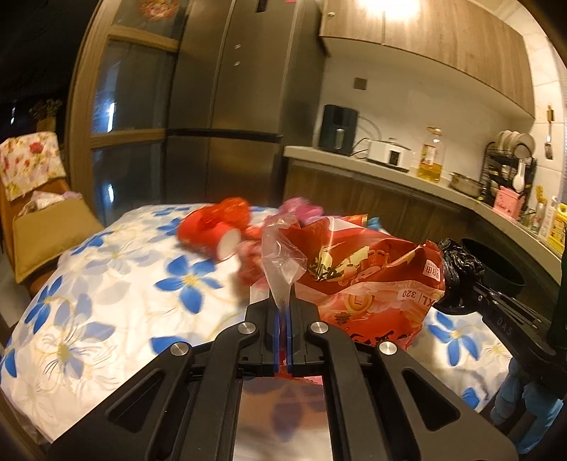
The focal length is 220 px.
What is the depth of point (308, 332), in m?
0.074
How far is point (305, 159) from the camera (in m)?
0.992
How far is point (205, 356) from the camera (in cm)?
6.5
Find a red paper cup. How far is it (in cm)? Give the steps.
Location: (205, 234)
Endpoints: (200, 251), (217, 219)
Size in the image = √((217 - 200)² + (251 - 219)²) = 36 px
Real size ≈ 5.6 cm
Distance from the camera = focal length × real size / size in the image = 220 × 5.6 / 36 = 34.2 cm
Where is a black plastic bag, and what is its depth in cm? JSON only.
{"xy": [463, 269], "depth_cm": 16.7}
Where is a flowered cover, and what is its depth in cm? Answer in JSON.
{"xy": [128, 293], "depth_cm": 20.9}
